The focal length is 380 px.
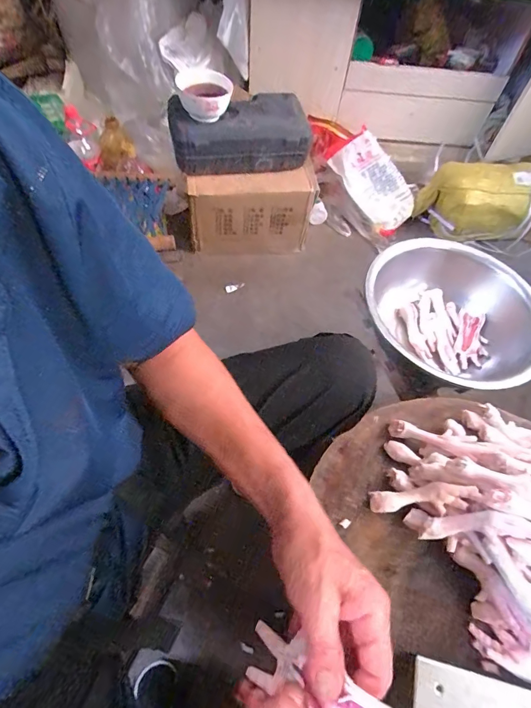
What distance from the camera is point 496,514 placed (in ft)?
1.37

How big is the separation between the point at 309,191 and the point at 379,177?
325mm

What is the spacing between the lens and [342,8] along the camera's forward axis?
879 millimetres

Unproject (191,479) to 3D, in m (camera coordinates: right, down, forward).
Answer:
(-0.085, 0.146, 0.440)

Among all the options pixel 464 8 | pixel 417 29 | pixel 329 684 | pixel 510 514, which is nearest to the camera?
pixel 329 684

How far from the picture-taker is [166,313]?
350 mm

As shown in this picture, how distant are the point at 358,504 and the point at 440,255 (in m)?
0.51

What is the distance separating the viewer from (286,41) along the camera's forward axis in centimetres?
98.4

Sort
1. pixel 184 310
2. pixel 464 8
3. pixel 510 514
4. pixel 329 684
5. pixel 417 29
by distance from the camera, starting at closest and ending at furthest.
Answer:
pixel 329 684, pixel 184 310, pixel 510 514, pixel 464 8, pixel 417 29

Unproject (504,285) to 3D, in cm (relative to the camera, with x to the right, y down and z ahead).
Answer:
(44.1, -12.6, 70.2)

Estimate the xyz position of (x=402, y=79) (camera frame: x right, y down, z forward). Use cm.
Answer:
(39.8, -79.6, 110.4)

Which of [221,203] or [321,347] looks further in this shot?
[221,203]

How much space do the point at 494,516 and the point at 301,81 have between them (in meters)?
1.15

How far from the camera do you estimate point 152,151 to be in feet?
3.98

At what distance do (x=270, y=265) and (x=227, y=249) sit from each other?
0.13m

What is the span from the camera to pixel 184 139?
87.8cm

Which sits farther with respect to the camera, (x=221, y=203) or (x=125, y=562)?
(x=221, y=203)

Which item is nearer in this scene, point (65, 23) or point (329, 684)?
point (329, 684)

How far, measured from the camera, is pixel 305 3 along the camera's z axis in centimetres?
89.6

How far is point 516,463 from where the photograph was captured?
0.47 metres

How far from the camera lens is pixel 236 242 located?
3.467 ft

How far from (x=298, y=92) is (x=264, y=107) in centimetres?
23.7

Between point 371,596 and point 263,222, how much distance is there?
93.2cm
